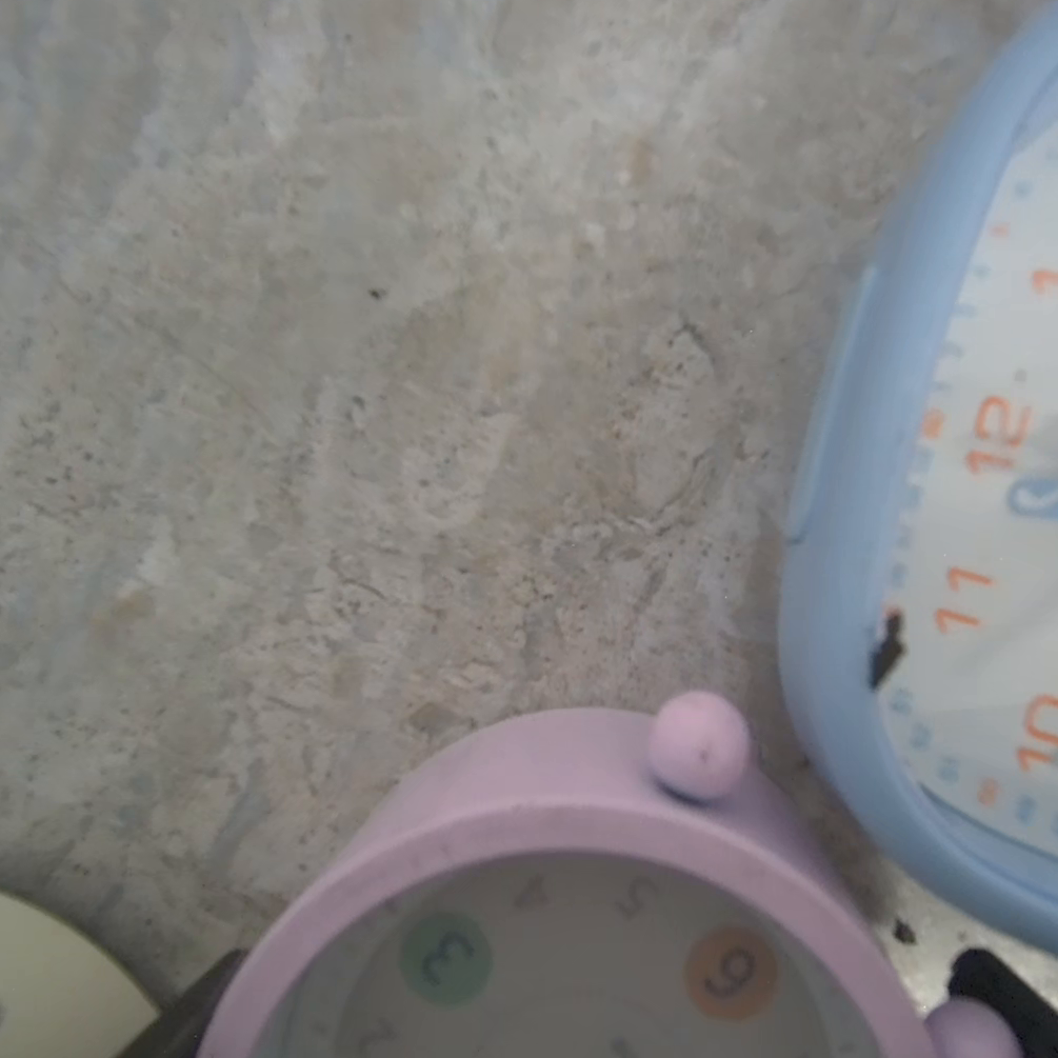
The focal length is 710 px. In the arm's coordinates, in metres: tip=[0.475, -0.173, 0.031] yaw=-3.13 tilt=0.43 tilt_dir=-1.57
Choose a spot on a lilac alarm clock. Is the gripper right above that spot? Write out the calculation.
Lilac alarm clock: pixel (559, 807)
Going straight down, the gripper lands at: (627, 925)
Error right in the picture: about -0.008 m
Error up in the picture: about 0.030 m
Picture right, in the arm's axes = (cos(yaw), sin(yaw)) = (cos(-3.13), sin(-3.13)) = (-1.000, -0.012)
Picture up, in the arm's axes = (-sin(yaw), cos(yaw)) = (0.012, -1.000)
Move = error right * picture right + error up * picture up = -0.008 * (-1.000, -0.012) + 0.030 * (0.012, -1.000) = (0.008, -0.030) m
Goal = tip + move = (0.475, -0.173) + (0.008, -0.030) = (0.483, -0.203) m
Distance to move = sqrt(0.008^2 + (-0.030)^2) = 0.031 m
Lined up (within 0.02 m)? 0.031 >= 0.02, so no
